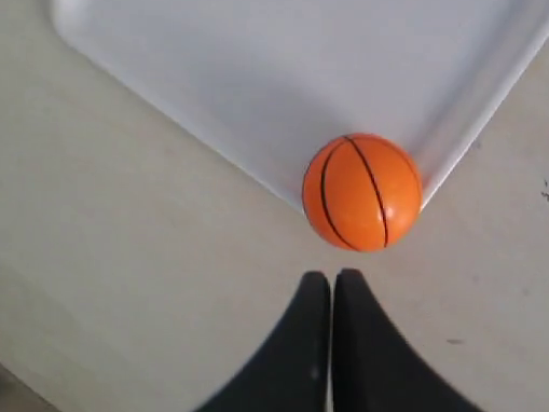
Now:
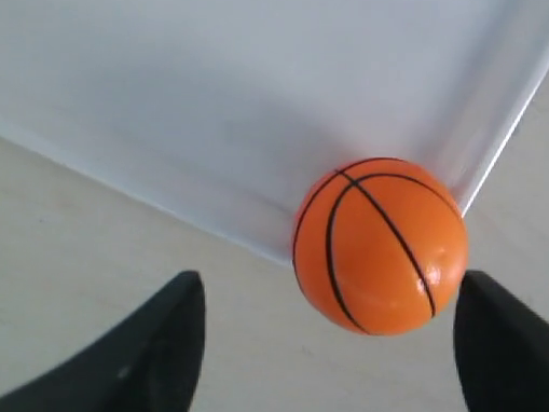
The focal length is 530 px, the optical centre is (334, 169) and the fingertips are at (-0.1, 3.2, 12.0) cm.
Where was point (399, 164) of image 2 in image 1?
[385, 139]
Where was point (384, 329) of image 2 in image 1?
[354, 242]
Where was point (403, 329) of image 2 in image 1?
[367, 247]
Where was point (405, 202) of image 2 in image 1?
[381, 158]
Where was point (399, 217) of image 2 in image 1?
[375, 165]
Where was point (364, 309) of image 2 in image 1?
[341, 222]
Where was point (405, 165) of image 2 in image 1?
[388, 140]
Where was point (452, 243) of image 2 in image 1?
[407, 196]
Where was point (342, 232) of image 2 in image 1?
[334, 167]
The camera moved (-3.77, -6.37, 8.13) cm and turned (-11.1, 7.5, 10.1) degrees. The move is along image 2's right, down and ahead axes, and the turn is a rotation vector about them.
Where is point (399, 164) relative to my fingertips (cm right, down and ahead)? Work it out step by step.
Match in image 1: (385, 139)
Lens distortion: small
Without the rotation = (385, 139) rotated by (11.1, -7.5, -10.1) degrees = (301, 32)
Parallax in y = 32 - 164 = -132 px
Pixels from centre = 32 - 169 = -137 px
Depth = (focal length * move down - pixels from centre * move ahead) / parallax = (530 * (-6.37) - (-137) * 8.13) / (-132) = (-3376.1 - (-1113.81)) / (-132) = -2262.29 / (-132) = 17.1 cm
Right of the camera = (x - centre x) * depth / focal length = (399 - 334) * 17.1 / 530 = 2.1 cm
Down from the camera = (y - centre y) * depth / focal length = (164 - 169) * 17.1 / 530 = -0.2 cm
Offset = (right, down, depth) - fingertips = (2.1, -0.2, 17.1) - (-0.1, 3.2, 12.0) = (2.2, -3.4, 5.1) cm
If I closed now, would that point be between the fingertips? no
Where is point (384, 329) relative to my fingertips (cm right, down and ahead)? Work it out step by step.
Match in image 1: (354, 242)
Lens distortion: small
Without the rotation = (354, 242) rotated by (11.1, -7.5, -10.1) degrees = (288, 141)
Parallax in y = 141 - 329 = -188 px
Pixels from centre = 141 - 169 = -28 px
Depth = (focal length * move down - pixels from centre * move ahead) / parallax = (530 * (-6.37) - (-28) * 8.13) / (-188) = (-3376.1 - (-227.64)) / (-188) = -3148.46 / (-188) = 16.7 cm
Right of the camera = (x - centre x) * depth / focal length = (384 - 334) * 16.7 / 530 = 1.6 cm
Down from the camera = (y - centre y) * depth / focal length = (329 - 169) * 16.7 / 530 = 5.0 cm
Offset = (right, down, depth) - fingertips = (1.6, 5.0, 16.7) - (-0.1, 3.2, 12.0) = (1.7, 1.8, 4.7) cm
If I closed now, would that point be between the fingertips? no
